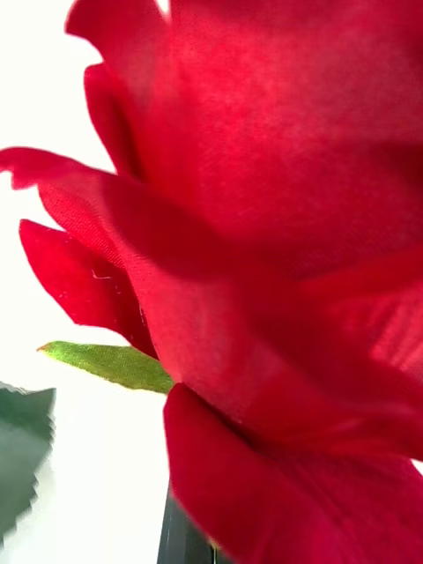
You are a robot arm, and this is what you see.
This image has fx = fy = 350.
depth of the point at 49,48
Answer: ~4.7 inches.
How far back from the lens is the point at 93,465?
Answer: ~5.8 inches.
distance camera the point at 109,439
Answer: ~5.7 inches.
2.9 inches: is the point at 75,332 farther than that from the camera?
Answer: Yes.
